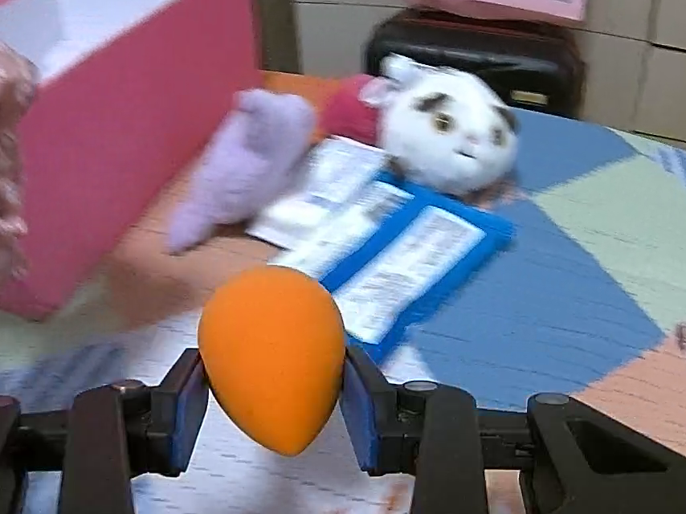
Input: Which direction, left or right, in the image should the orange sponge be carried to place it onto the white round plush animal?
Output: Right
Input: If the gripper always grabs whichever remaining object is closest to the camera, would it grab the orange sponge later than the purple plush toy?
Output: No
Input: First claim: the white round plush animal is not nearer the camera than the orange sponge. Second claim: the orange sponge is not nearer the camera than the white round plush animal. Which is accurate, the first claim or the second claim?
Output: The first claim
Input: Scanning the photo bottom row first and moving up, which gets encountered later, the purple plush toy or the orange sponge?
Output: The purple plush toy
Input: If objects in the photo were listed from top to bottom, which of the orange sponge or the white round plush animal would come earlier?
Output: The white round plush animal
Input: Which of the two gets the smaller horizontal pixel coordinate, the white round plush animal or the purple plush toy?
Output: The purple plush toy
